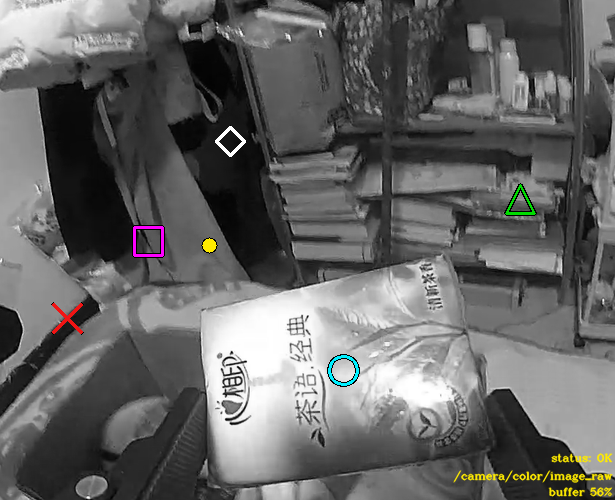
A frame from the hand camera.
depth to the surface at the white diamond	1113 millimetres
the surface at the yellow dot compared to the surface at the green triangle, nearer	the surface at the green triangle
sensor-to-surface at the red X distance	1204 millimetres
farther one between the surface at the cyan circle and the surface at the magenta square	the surface at the magenta square
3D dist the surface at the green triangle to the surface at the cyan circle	883 millimetres
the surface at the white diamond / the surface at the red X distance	710 millimetres
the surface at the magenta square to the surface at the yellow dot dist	159 millimetres
